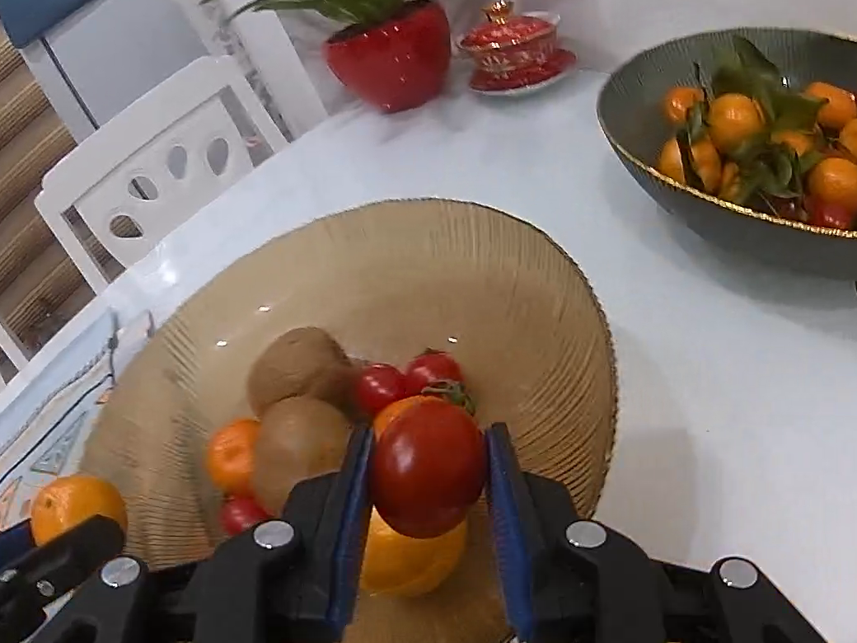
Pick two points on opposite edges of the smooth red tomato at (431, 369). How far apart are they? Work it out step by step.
Physical size: about 2.6 cm
Opposite edges: (405, 376), (457, 363)
Size in pixels = sqrt((457 - 405)^2 + (376 - 363)^2) = 54 px
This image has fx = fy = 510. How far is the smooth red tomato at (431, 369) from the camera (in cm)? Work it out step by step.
Distance = focal length * physical size / size in pixels = 510 * 2.6 / 54 = 24.6 cm
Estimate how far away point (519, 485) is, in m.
0.09
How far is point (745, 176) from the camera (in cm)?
23.8
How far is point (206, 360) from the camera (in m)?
0.29
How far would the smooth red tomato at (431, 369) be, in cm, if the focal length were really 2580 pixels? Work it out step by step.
Distance = focal length * physical size / size in pixels = 2580 * 2.6 / 54 = 124.2 cm
